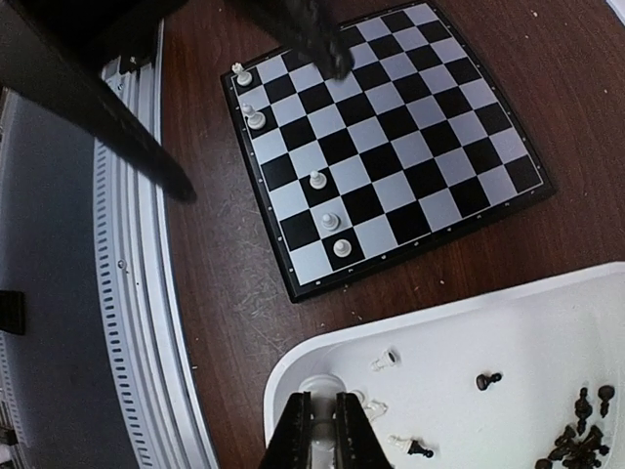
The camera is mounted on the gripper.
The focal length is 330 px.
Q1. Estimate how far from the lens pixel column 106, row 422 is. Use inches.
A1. 13.1in

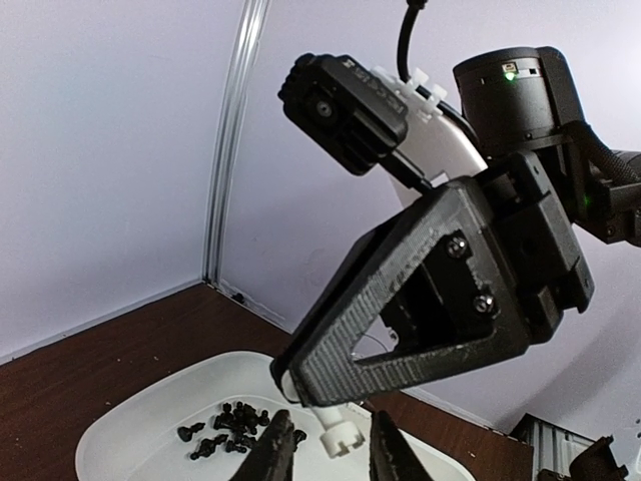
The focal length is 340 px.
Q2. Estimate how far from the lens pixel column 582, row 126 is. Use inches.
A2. 5.4in

